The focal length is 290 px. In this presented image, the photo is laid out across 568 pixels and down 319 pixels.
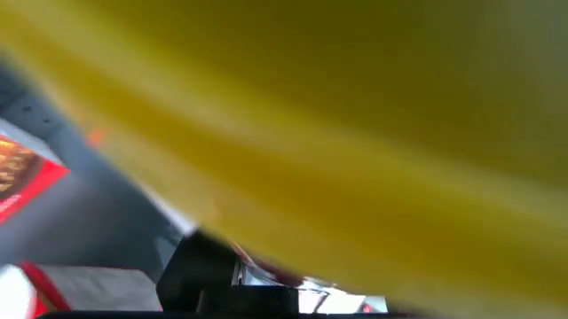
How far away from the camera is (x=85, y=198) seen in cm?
27.5

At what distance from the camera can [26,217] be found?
10.43 inches

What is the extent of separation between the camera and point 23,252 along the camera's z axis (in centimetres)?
25.5

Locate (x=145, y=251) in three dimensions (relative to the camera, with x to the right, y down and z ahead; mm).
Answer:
(-129, 82, 268)

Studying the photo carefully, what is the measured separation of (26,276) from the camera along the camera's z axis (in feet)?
0.413

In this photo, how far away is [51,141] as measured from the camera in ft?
0.938

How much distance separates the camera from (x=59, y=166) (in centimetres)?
27.2

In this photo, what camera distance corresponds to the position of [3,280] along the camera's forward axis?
12.5cm

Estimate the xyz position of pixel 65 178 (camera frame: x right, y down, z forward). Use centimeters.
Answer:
(-21.2, 1.5, 27.7)

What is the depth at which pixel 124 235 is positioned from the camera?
270 millimetres

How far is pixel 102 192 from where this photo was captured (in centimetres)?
27.8
